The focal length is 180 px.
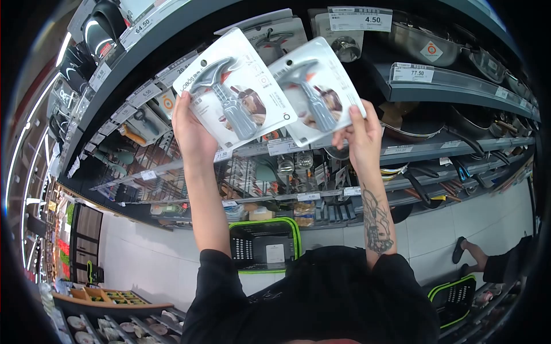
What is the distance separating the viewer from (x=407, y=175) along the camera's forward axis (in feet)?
1.872

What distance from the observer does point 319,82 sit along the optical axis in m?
0.265

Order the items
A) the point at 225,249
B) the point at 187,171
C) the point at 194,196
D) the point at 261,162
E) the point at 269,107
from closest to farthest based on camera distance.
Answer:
1. the point at 269,107
2. the point at 187,171
3. the point at 194,196
4. the point at 225,249
5. the point at 261,162

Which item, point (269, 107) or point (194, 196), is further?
point (194, 196)

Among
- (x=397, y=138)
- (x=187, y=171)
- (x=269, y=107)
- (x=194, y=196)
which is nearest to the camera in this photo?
(x=269, y=107)

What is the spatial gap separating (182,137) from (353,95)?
28.7cm

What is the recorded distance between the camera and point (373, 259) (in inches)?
13.27

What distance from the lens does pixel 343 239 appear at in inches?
53.67

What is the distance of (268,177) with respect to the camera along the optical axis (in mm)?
846

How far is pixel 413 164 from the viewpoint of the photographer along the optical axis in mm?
626

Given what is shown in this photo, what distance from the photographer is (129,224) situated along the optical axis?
2.108m

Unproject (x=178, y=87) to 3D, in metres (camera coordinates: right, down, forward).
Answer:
(-0.159, -0.142, 0.232)

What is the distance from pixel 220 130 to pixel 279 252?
138.3 cm

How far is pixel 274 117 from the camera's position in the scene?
0.253m

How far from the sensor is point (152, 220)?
1.754 meters

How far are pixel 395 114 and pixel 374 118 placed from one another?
0.304 m

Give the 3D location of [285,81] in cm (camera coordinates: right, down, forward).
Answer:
(1.5, -15.7, 27.0)

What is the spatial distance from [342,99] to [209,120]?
0.230 meters

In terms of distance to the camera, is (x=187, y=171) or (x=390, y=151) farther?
(x=390, y=151)

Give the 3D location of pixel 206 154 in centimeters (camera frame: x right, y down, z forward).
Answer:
(-11.8, -3.4, 28.2)

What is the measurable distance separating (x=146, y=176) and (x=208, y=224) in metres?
0.475

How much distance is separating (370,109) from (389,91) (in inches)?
2.35

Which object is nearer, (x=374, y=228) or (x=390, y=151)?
(x=374, y=228)
